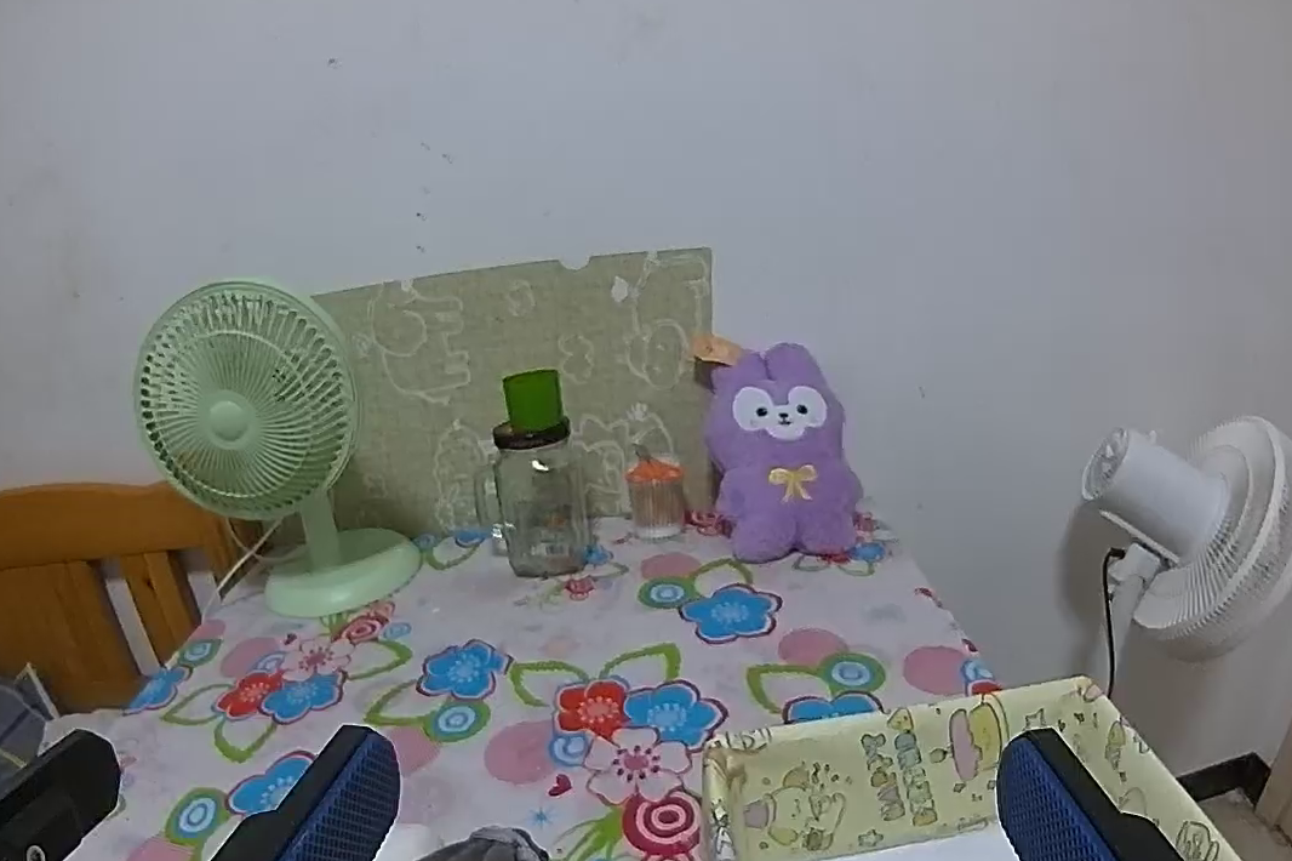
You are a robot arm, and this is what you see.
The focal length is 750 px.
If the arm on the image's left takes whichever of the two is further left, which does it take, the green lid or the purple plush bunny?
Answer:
The green lid
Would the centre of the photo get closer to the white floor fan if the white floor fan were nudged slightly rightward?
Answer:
No
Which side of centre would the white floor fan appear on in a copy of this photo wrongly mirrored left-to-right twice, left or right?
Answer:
Right
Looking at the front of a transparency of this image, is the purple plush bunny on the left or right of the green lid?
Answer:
Right
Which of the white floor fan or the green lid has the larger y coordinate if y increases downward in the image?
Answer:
The white floor fan
